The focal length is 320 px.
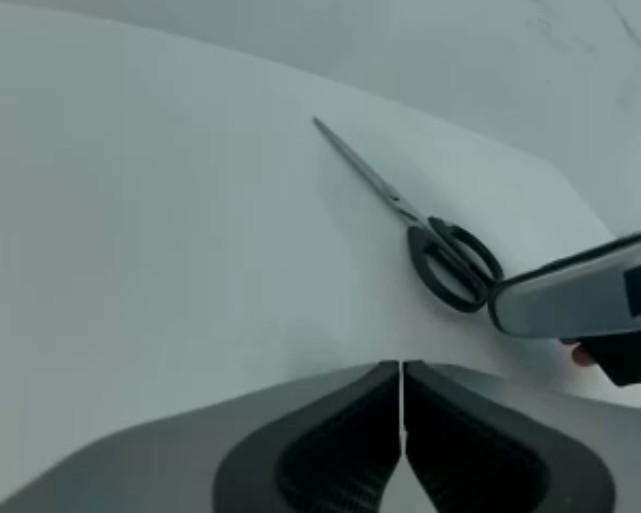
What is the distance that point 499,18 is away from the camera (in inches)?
15.25

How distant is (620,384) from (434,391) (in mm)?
140

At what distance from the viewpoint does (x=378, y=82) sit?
0.477 m

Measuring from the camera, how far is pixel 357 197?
7.94 inches

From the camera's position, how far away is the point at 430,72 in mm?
466

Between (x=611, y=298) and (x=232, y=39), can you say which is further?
(x=232, y=39)

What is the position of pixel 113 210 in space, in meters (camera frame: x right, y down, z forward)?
(-0.093, -0.018, 0.139)

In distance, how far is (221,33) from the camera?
398 mm

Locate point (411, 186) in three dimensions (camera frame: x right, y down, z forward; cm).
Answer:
(6.6, -5.2, 23.0)

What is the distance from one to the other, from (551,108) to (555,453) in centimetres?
74.3

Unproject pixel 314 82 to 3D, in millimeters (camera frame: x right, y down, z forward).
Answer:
(-12, -164, 286)

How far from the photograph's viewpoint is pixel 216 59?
0.815 feet

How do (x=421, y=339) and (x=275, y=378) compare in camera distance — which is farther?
(x=421, y=339)

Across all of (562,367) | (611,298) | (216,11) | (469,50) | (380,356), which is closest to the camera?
(611,298)

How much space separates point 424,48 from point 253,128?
391 mm

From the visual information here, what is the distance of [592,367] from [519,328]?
11.7 centimetres

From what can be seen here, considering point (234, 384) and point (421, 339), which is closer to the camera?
point (234, 384)

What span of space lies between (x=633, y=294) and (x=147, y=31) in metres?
0.375

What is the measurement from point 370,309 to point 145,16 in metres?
0.488

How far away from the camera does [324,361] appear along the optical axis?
0.132 meters

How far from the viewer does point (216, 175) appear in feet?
0.568

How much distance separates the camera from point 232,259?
14.7 centimetres

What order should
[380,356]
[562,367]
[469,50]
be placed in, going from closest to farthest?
1. [380,356]
2. [562,367]
3. [469,50]
